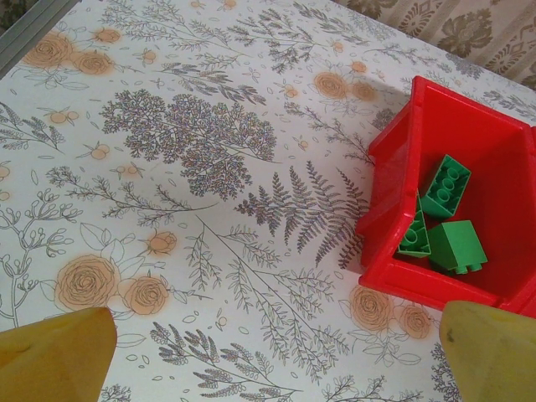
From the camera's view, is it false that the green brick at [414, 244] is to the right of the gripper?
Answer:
No.
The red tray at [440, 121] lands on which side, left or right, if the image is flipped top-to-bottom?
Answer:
Right.
